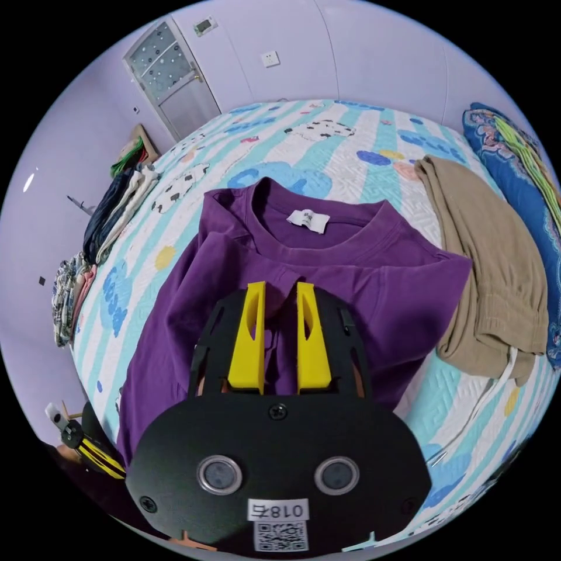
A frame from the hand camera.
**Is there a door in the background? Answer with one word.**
Yes

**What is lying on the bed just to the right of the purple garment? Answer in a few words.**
Folded tan pants

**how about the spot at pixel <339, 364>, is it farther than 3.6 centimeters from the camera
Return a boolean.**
True

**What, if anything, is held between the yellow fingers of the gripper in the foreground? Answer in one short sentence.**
The gripper's fingers are open over the purple garment and don't appear to be holding anything.

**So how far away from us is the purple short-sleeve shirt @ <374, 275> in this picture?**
About 16.1 centimeters

